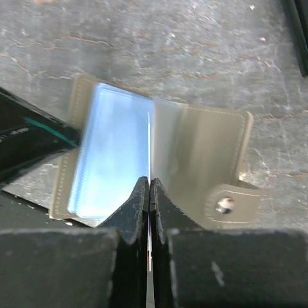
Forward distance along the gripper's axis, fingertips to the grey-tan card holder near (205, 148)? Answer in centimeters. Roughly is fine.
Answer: 2
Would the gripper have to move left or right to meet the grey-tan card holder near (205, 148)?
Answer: right
